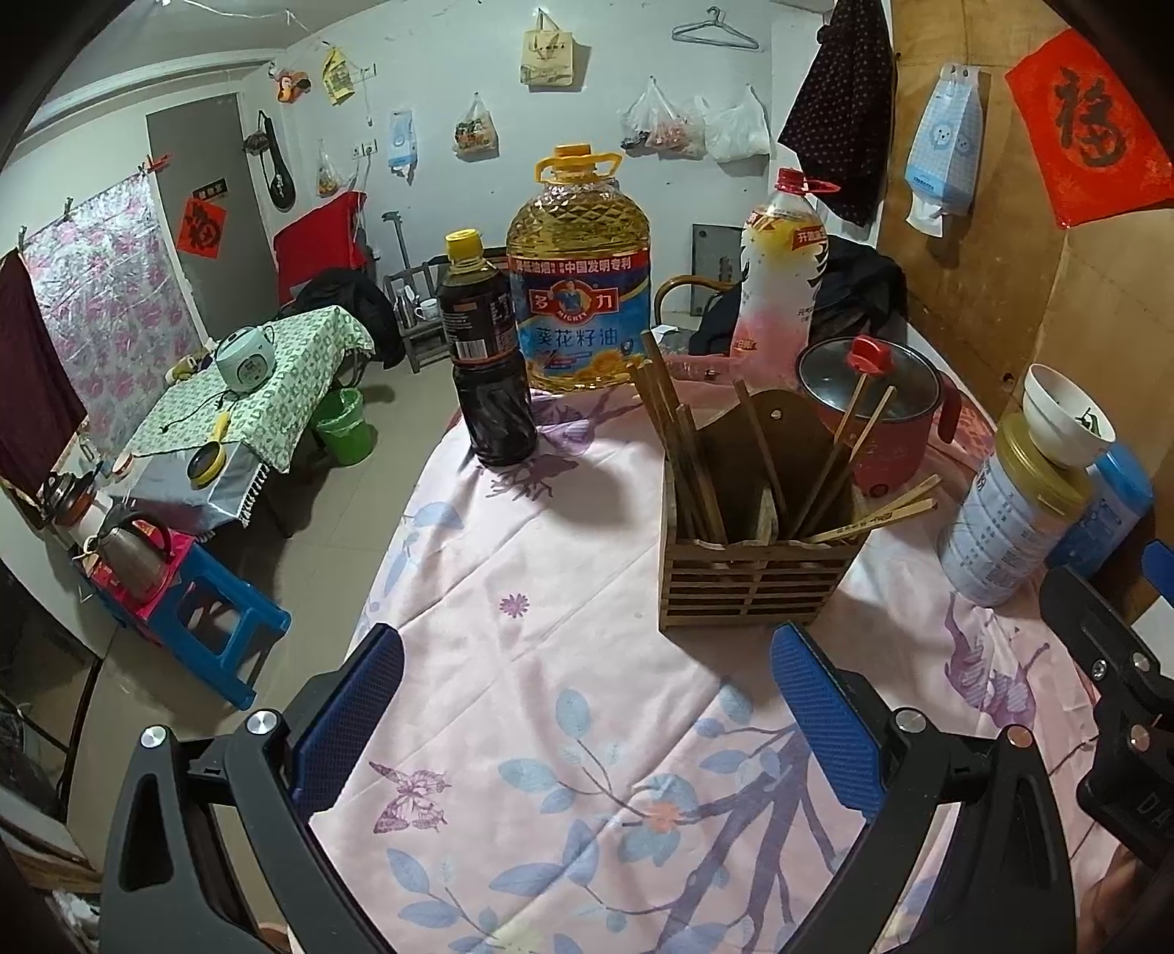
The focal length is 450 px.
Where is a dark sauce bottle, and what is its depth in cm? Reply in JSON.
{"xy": [489, 360], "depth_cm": 42.6}
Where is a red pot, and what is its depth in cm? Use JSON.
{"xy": [897, 450], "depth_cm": 37.5}
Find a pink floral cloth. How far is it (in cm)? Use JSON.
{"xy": [558, 588], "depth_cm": 40.5}
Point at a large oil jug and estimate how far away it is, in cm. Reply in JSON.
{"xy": [580, 287], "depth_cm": 44.1}
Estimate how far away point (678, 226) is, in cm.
209.5
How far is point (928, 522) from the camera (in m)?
0.415
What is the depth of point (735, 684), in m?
0.330
